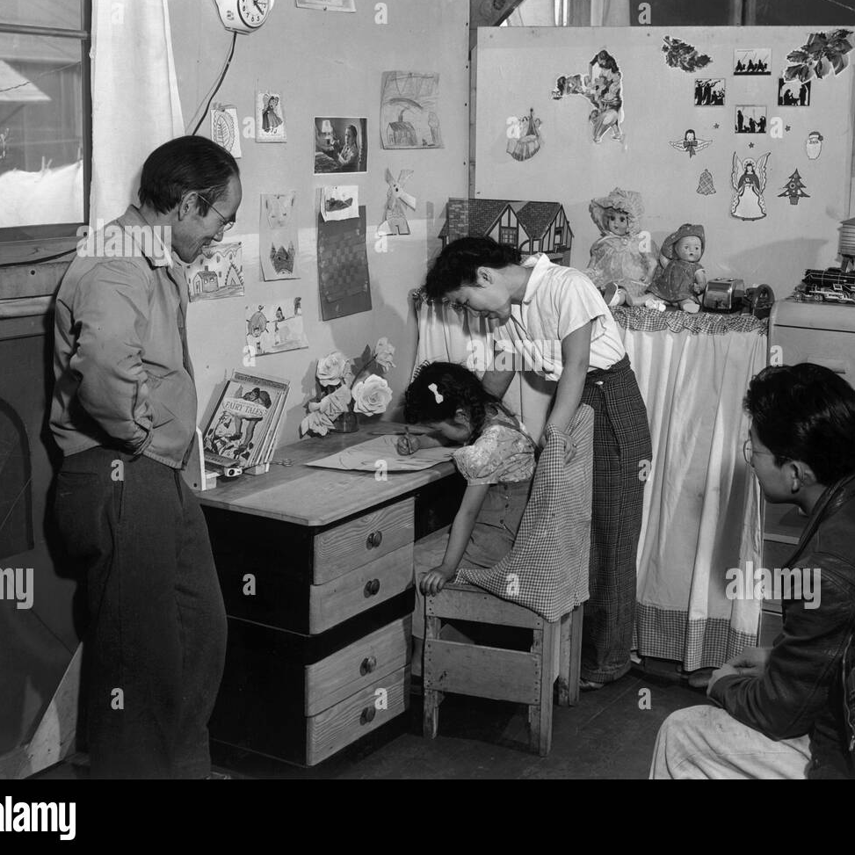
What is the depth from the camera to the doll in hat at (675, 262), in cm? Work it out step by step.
Edge pixels: (698, 224), (676, 309)
Actual size across the line of sight ≈ 29.7 cm
Size in the image = √((698 - 676)² + (309 - 224)²) = 88 px
Focal length ≈ 1190 px
Distance = focal length · actual size / size in the image = 1190 · 29.7 / 88 = 401.6 cm
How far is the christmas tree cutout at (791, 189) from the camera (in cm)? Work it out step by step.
Edge pixels: (777, 195), (803, 178)
Actual size across the line of sight ≈ 10.4 cm
Size in the image = √((803 - 777)² + (195 - 178)²) = 31 px
Distance = focal length · actual size / size in the image = 1190 · 10.4 / 31 = 399.2 cm
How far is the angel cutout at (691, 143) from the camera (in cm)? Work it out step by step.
Edge pixels: (669, 144), (712, 141)
Actual size across the line of sight ≈ 15.0 cm
Size in the image = √((712 - 669)² + (144 - 141)²) = 43 px
Distance = focal length · actual size / size in the image = 1190 · 15.0 / 43 = 415.1 cm
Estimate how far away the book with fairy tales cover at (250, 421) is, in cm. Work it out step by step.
Edge pixels: (247, 373), (225, 471)
Actual size across the line of sight ≈ 28.2 cm
Size in the image = √((247 - 225)² + (471 - 373)²) = 100 px
Distance = focal length · actual size / size in the image = 1190 · 28.2 / 100 = 335.6 cm
